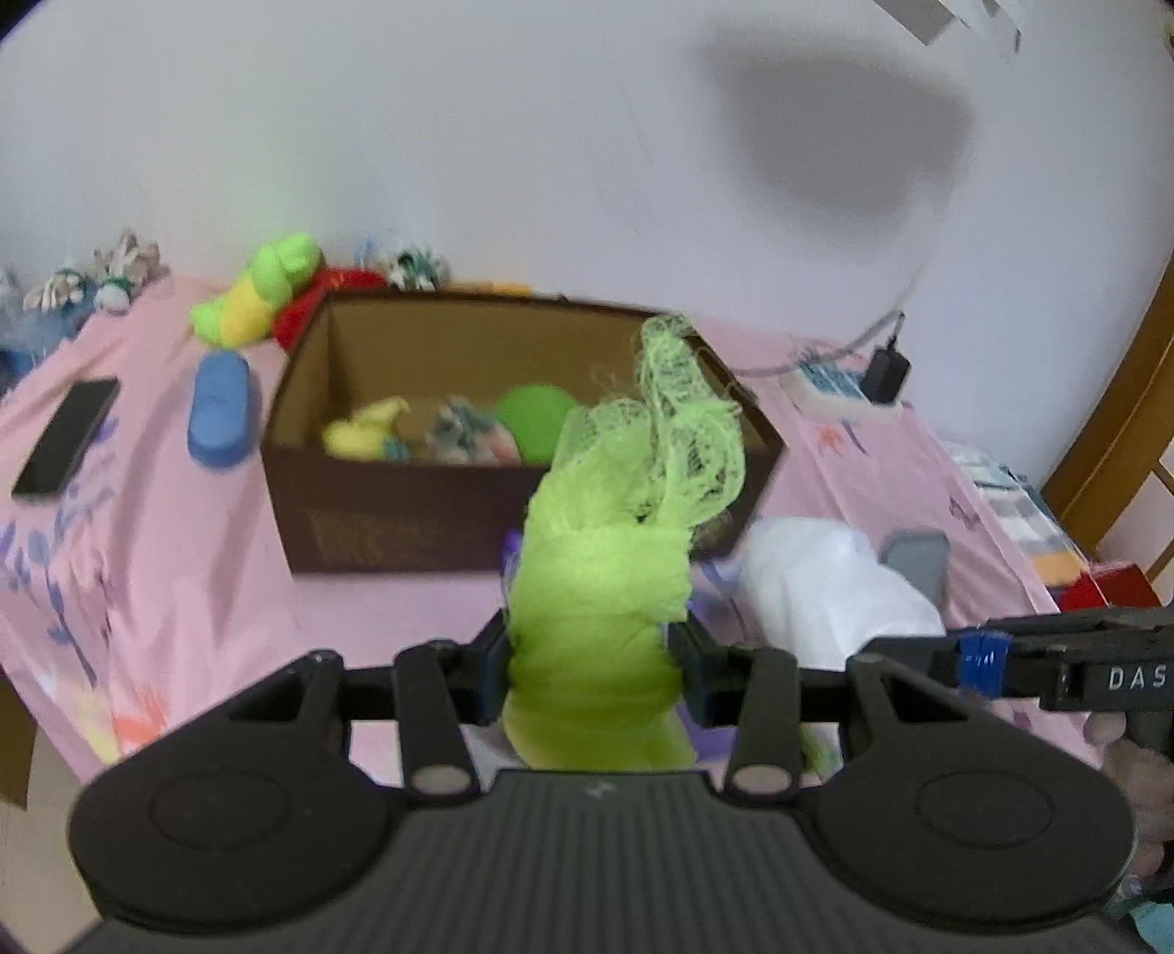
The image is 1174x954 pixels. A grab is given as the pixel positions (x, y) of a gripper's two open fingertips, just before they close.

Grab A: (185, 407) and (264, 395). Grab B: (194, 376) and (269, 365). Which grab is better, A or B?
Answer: A

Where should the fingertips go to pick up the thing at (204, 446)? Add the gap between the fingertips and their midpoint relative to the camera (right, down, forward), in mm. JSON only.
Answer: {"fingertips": [[185, 412], [262, 398]], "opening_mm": 79, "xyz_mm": [-347, -75, 403]}

